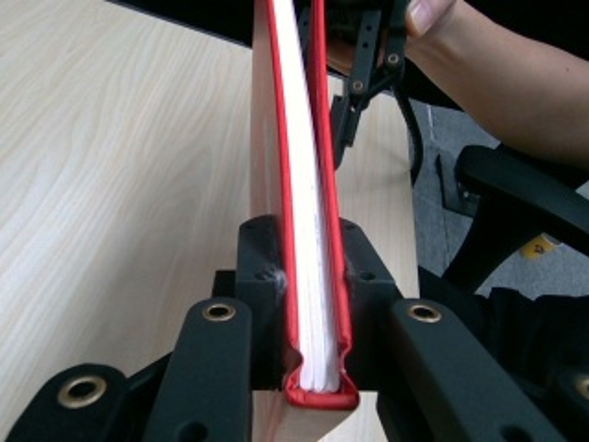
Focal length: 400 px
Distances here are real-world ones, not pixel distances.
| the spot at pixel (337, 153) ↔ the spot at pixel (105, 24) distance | 44 cm |
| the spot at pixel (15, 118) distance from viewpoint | 36 cm |
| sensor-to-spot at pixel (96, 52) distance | 46 cm |
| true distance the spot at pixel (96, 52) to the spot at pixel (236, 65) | 17 cm |
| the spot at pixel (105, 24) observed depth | 49 cm |
